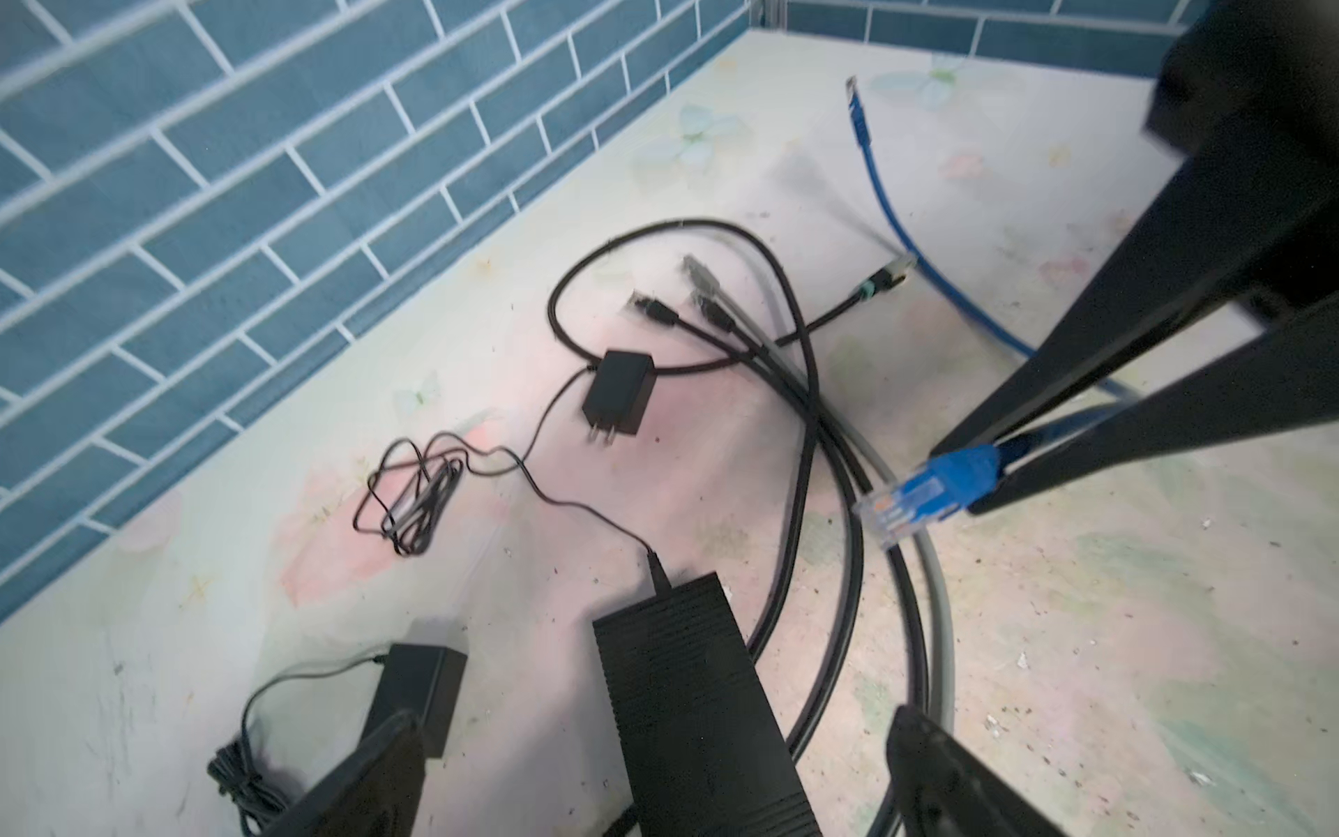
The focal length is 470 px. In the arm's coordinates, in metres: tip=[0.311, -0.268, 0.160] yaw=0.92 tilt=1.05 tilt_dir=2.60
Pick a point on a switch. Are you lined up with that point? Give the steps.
Switch: at (696, 689)
Spot straight below the gripper: (702, 759)
Error right in the picture ~ -0.002 m
Error up in the picture ~ 0.025 m
Picture right, in the arm's axes = (cos(yaw), sin(yaw)) = (cos(0.92), sin(0.92)) = (0.606, 0.796)
Picture up, in the arm's axes = (-sin(yaw), cos(yaw)) = (-0.796, 0.606)
Move = error right * picture right + error up * picture up = -0.002 * (0.606, 0.796) + 0.025 * (-0.796, 0.606) = (-0.021, 0.014) m
New position = tip + move = (0.311, -0.268) + (-0.021, 0.014) = (0.290, -0.254) m
Length of the move = sqrt((-0.021)**2 + 0.014**2) = 0.025 m
Lined up (within 0.02 m)? 0.025 >= 0.02, so no
